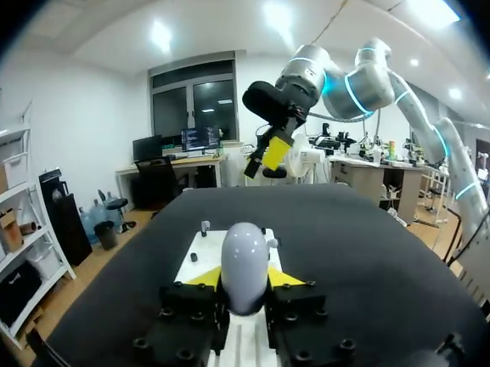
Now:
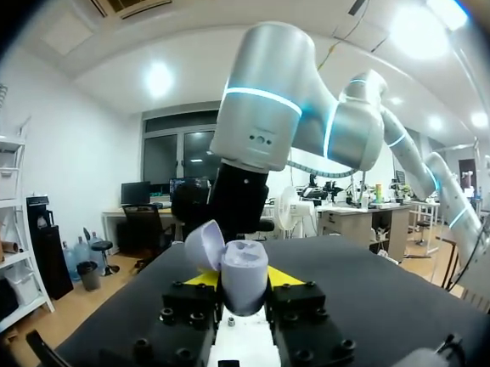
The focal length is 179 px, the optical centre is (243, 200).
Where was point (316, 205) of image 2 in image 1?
[328, 154]
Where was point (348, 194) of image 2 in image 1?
[362, 148]
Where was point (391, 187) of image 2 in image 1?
[404, 146]
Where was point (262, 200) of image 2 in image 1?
moved
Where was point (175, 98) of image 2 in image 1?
[182, 53]
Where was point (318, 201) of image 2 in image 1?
[331, 151]
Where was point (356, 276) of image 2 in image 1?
[356, 225]
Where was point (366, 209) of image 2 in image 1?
[378, 164]
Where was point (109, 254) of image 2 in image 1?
[125, 211]
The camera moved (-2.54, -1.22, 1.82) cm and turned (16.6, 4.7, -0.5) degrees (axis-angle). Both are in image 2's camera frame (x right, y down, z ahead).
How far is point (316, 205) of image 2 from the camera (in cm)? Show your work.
Same point in image 1: (328, 154)
Lens distortion: too large to triangulate
Depth ≈ 174.1 cm
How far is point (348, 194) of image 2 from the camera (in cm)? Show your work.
Same point in image 1: (362, 148)
Lens distortion: too large to triangulate
Depth ≈ 226.0 cm
